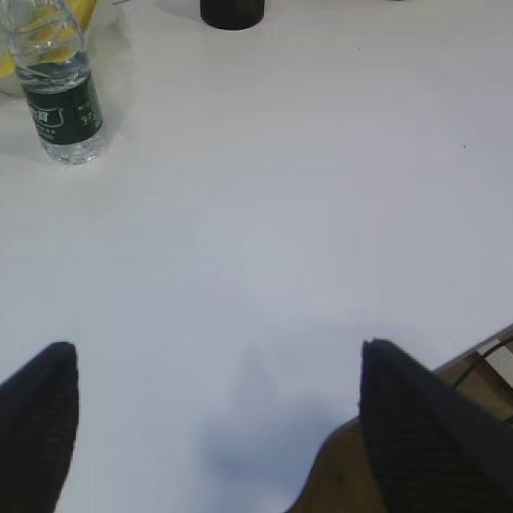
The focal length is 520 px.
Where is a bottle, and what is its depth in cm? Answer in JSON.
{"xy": [44, 34], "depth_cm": 39.8}
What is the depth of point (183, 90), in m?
0.56
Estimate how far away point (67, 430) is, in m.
0.11
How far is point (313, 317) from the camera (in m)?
0.39
